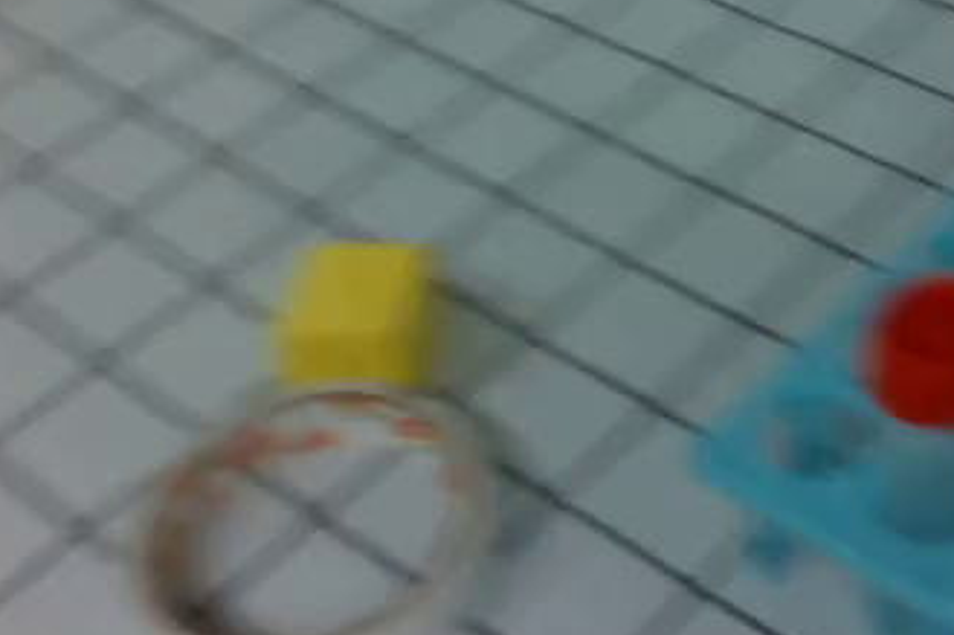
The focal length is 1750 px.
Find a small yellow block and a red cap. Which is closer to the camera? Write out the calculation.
Small yellow block: pixel (358, 323), depth: about 47.1 cm
Red cap: pixel (943, 346), depth: about 35.4 cm
Depths: 35.4 < 47.1
Answer: red cap
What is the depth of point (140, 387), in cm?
50.8
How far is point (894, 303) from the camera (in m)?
0.36
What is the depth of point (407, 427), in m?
0.47
